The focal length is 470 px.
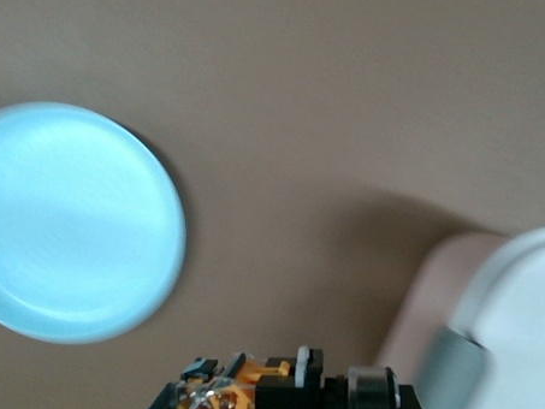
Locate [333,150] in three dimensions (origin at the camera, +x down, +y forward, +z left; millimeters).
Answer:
(-44, 393, -52)

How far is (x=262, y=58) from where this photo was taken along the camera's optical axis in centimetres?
38.6

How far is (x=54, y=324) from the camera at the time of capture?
0.395 m

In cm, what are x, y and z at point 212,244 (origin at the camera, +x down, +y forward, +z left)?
(3.5, 40.1, 5.0)

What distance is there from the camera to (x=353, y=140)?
0.392 m

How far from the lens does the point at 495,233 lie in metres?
0.400

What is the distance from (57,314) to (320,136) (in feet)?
0.867

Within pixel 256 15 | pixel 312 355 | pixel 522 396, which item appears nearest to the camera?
pixel 312 355

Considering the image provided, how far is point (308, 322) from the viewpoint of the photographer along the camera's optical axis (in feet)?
1.339

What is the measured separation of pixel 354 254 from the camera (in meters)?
0.402

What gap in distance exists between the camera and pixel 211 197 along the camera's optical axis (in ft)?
1.301

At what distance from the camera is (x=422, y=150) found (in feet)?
1.289

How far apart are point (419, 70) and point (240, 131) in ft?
0.514

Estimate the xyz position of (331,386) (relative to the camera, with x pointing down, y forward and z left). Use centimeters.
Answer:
(5.6, 13.8, -1.8)

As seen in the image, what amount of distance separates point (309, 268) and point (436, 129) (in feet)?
0.529

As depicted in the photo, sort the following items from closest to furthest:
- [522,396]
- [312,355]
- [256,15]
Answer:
1. [312,355]
2. [522,396]
3. [256,15]

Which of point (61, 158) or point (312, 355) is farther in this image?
point (61, 158)

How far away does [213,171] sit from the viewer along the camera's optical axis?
394mm

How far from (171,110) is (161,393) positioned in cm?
28.2

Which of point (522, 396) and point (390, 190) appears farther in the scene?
point (390, 190)

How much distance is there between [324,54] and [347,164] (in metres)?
0.090

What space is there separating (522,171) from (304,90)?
0.203 meters
